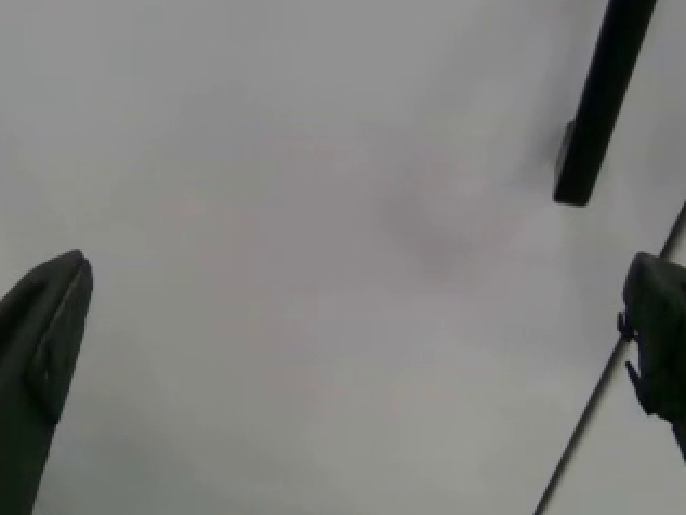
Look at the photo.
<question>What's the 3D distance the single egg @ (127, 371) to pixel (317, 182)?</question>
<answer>This photo doesn't show any single egg.</answer>
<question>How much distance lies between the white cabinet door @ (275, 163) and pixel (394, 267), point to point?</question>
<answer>Around 58 mm.</answer>
